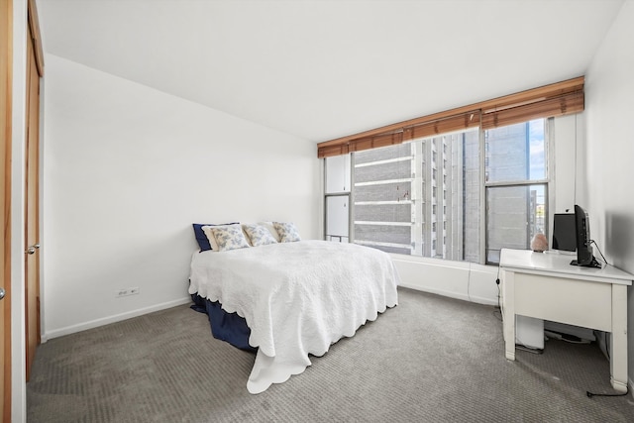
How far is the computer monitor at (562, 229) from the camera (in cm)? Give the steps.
Endpoints: (564, 212), (563, 251)
Real size ≈ 36.5 cm
Size in the image = √((564 − 563)² + (251 − 212)²) = 39 px
Focal length ≈ 250 px
Depth = focal length × real size / size in the image = 250 × 36.5 / 39 = 234.0 cm
